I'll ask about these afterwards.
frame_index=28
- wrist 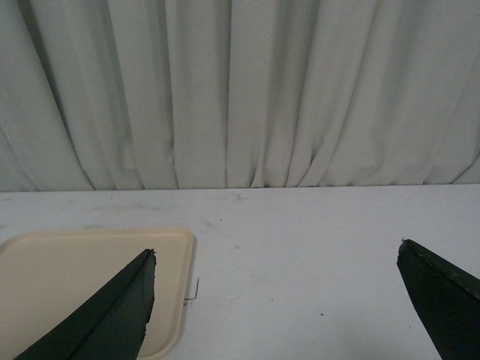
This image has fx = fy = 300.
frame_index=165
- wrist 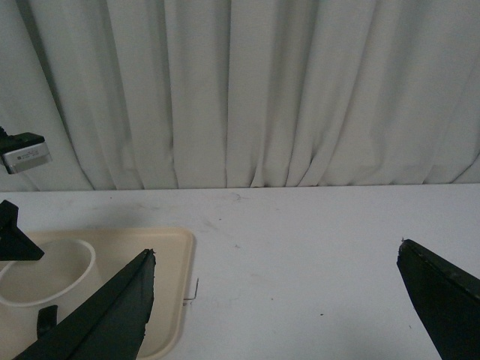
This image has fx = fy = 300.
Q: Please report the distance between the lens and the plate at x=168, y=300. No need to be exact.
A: ~388 mm.
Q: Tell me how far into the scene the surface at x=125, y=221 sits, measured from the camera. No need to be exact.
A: ~536 mm.
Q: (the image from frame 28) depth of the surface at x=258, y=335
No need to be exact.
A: ~350 mm.
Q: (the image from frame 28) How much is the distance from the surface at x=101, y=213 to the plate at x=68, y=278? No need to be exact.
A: ~154 mm.
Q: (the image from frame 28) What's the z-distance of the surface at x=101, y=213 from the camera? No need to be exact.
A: ~559 mm.
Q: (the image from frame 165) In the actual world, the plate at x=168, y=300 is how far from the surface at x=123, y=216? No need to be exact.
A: ~224 mm.
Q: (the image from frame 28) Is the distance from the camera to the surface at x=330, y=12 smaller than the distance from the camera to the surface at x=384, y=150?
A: Yes.
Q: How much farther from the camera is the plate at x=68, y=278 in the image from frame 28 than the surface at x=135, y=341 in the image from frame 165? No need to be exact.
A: 342 mm.
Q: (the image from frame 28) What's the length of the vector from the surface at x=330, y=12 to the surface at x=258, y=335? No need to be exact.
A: ~444 mm.
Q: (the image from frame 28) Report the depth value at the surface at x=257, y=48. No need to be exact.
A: ~448 mm.
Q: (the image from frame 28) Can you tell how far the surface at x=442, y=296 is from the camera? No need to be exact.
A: ~80 mm.
